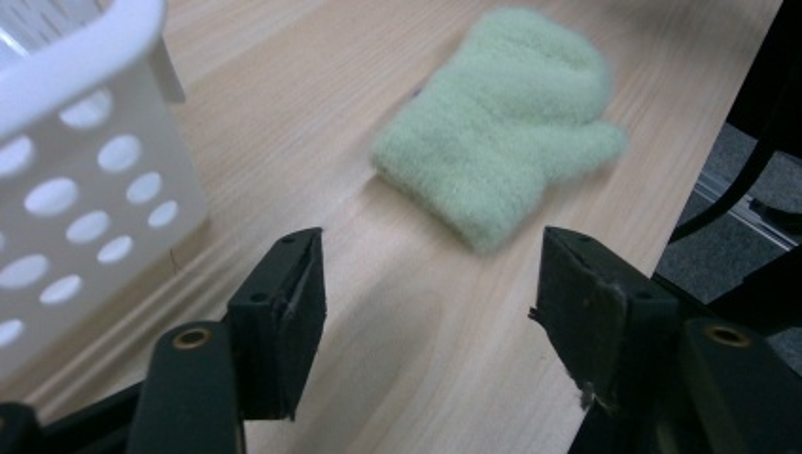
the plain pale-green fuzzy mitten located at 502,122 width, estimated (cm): 6.5
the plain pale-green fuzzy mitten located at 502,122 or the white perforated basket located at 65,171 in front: white perforated basket
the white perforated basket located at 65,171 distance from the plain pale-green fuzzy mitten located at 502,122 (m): 0.129
